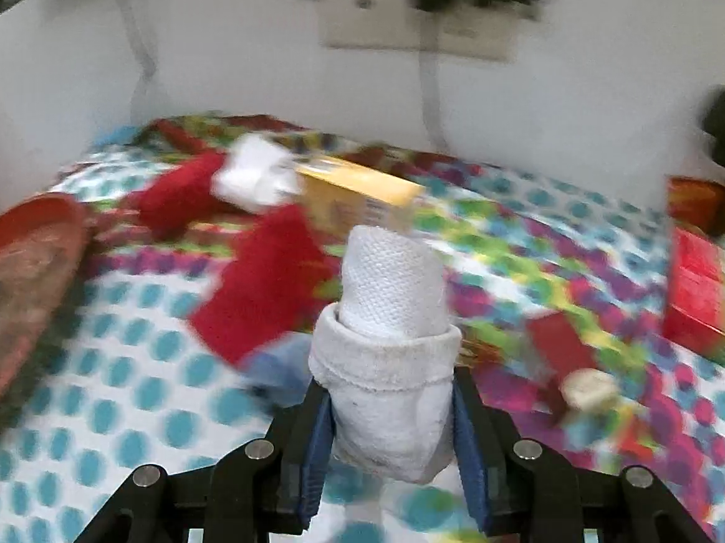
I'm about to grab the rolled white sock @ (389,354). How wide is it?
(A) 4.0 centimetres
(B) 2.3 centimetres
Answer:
(A) 4.0 centimetres
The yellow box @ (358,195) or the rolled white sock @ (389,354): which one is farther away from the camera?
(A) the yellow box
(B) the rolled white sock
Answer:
(A) the yellow box
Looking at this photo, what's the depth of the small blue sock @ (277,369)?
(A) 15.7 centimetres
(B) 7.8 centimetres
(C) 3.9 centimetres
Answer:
(A) 15.7 centimetres
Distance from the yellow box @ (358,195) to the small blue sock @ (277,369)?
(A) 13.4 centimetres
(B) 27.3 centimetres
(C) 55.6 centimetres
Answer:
(A) 13.4 centimetres
